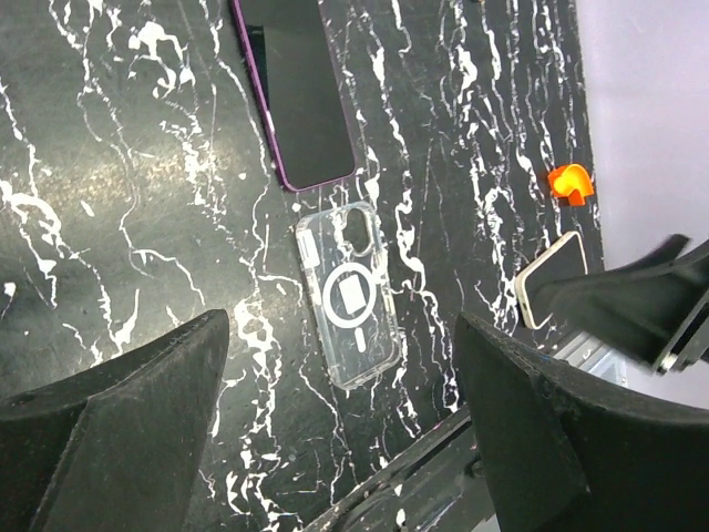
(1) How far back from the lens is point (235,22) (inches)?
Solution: 12.0
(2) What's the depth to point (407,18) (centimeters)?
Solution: 40.1
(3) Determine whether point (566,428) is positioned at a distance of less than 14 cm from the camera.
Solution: yes
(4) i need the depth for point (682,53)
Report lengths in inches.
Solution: 21.0
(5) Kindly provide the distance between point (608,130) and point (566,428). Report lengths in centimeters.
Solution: 67.8
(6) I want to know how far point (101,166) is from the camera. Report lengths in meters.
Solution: 0.260
